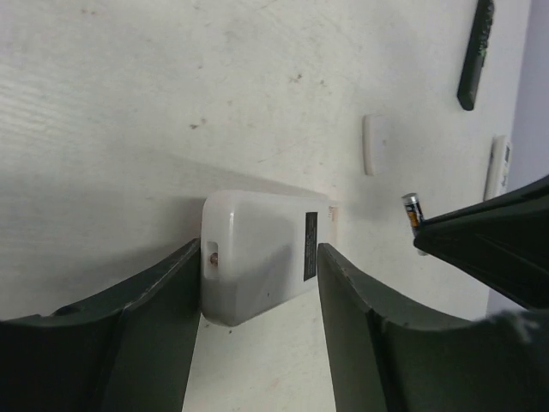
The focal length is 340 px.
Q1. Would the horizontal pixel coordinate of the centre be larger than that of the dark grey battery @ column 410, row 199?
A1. No.

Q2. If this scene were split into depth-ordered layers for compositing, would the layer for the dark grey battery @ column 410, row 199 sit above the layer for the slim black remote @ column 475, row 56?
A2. Yes.

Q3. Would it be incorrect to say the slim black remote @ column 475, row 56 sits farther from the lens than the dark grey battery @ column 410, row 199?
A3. No.

